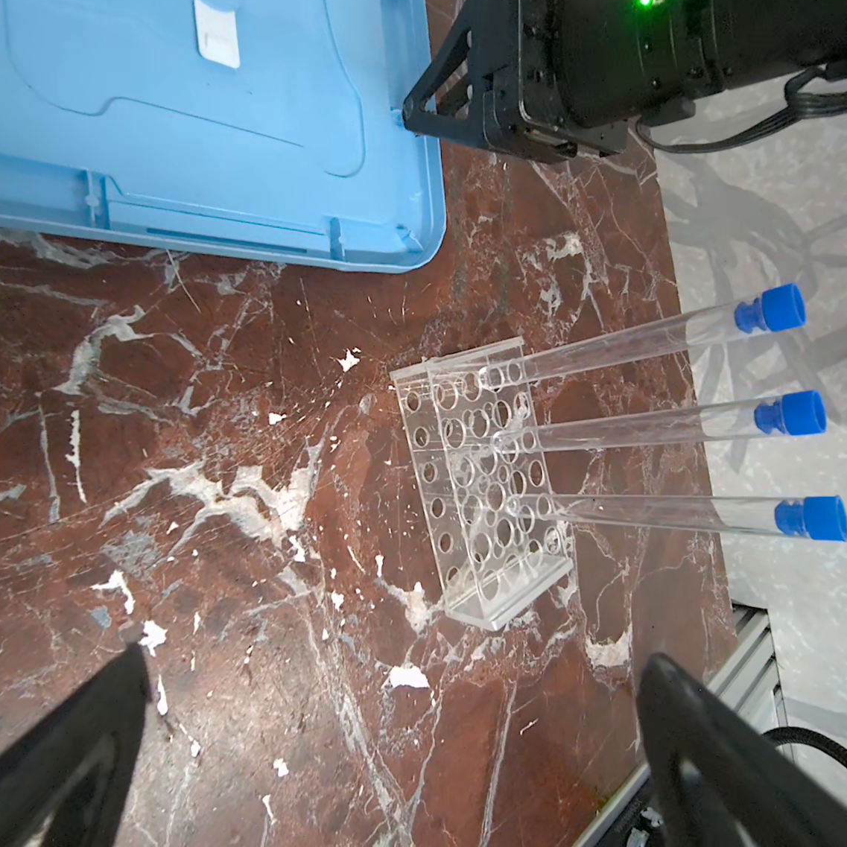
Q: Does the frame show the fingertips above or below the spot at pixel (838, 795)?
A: The fingertips appear above the spot at pixel (838, 795) in the frame.
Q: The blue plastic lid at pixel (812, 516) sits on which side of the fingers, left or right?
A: Right, no doubt.
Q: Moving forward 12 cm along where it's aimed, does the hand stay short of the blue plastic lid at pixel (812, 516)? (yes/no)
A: no
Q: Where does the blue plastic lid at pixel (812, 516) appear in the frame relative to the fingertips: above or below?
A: In the frame, the blue plastic lid at pixel (812, 516) is above the fingertips.
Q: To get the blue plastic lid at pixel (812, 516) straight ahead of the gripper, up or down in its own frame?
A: Move down.
